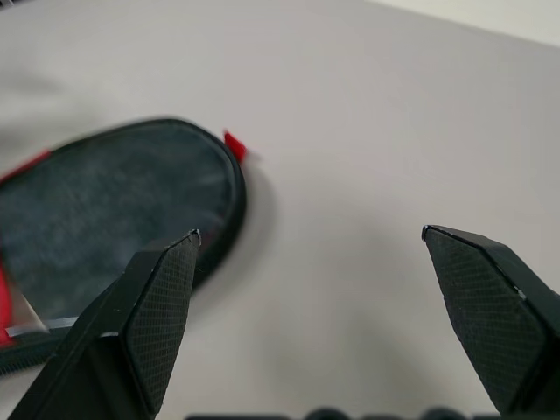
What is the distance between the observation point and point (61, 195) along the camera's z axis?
0.808 ft

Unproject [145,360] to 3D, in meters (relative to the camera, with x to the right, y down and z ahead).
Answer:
(-0.025, 0.029, 0.066)

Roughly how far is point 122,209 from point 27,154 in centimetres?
13.5

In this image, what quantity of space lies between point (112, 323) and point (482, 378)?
0.079m

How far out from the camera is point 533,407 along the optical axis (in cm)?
6.3

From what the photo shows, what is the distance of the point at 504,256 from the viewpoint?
74 mm

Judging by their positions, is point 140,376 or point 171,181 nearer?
point 140,376

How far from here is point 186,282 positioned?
0.094m

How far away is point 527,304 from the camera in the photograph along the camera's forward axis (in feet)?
0.207

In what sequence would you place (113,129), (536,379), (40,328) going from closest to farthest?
1. (536,379)
2. (40,328)
3. (113,129)

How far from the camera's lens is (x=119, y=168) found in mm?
257

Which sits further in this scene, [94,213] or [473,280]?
[94,213]

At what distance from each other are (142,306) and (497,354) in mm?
72

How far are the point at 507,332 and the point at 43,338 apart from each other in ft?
0.665

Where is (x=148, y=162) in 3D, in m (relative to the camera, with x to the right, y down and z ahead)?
(-0.094, -0.035, 0.255)

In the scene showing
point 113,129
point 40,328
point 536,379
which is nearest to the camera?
point 536,379

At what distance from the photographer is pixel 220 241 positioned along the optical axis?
0.651ft

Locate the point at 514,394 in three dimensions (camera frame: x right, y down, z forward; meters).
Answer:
(0.046, 0.036, 0.066)

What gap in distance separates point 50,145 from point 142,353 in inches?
12.01

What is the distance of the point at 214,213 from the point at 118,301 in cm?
15.1

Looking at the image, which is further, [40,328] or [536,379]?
[40,328]

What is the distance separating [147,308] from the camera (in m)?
0.067

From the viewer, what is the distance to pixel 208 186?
232 millimetres
